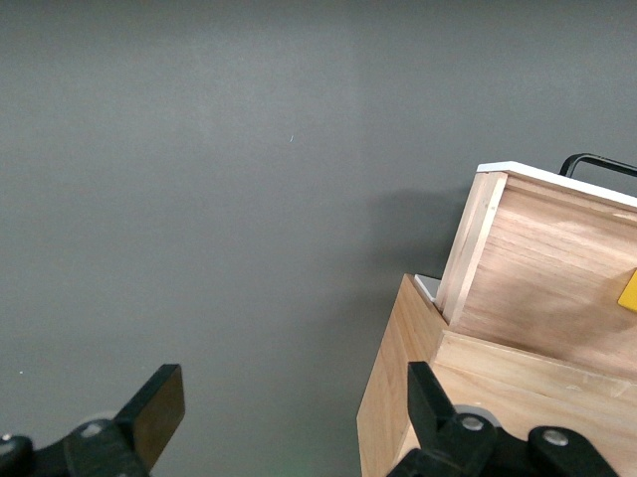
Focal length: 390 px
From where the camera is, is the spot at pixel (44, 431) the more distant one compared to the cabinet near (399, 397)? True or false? true
